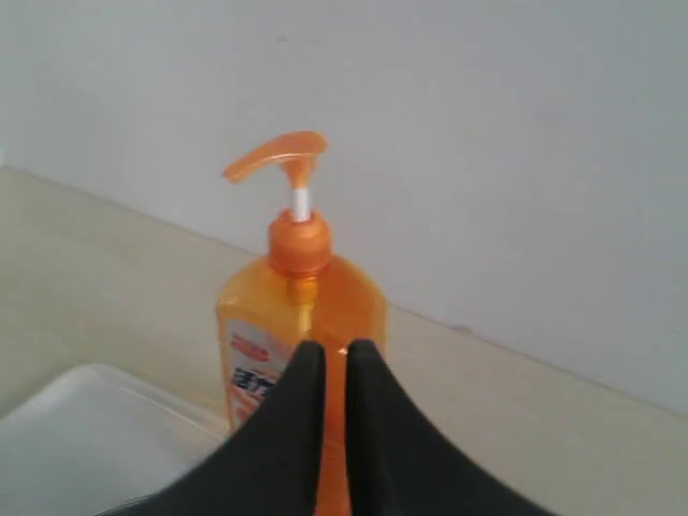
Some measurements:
Measured from the camera, point 328,36 is five hundred twelve millimetres away.
From the lens, point 204,40 is about five hundred eighty-nine millimetres away.
The distance between the lens and point 639,445 is four hundred sixty-seven millimetres.
Of the two, point 178,469 and point 330,161, the one nearest the camera is point 178,469.
Of the pair point 186,43 and point 435,55, the one farther out is point 186,43.
